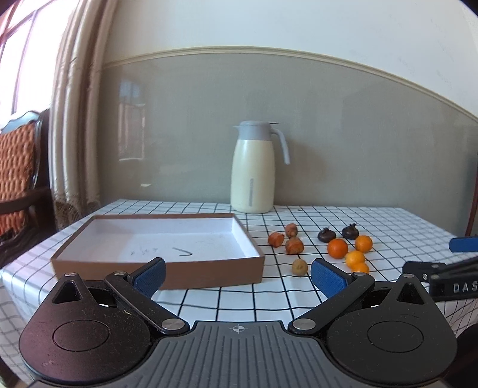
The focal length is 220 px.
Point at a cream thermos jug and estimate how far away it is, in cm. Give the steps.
Location: (253, 177)
Edges: (257, 213), (263, 122)
Apparent size = sqrt((263 - 257)^2 + (213 - 122)^2) = 91 px
Actual size ≈ 26.7 cm
Depth = focal length * actual size / apparent size = 220 * 26.7 / 91 = 64.5 cm
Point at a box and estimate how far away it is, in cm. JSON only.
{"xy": [206, 251], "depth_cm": 41.7}
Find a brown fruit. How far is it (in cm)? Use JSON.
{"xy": [294, 247], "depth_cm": 41.3}
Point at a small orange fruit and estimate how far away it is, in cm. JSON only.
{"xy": [337, 248], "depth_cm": 39.0}
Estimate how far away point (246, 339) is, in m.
0.054
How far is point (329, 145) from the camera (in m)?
0.736
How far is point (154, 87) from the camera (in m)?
0.690
